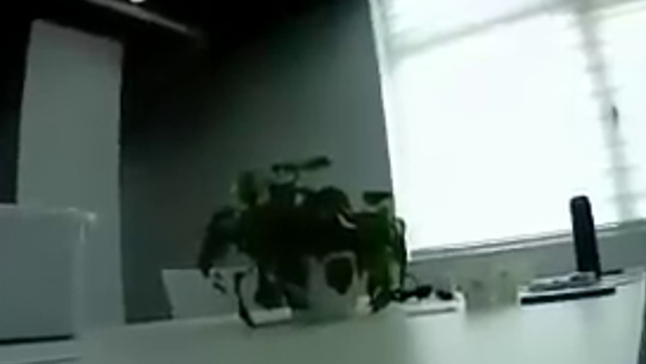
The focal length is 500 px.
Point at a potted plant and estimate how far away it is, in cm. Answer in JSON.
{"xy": [313, 247], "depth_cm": 94.4}
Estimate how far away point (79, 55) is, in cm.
292.6
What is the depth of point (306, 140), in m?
2.89
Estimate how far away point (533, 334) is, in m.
0.48
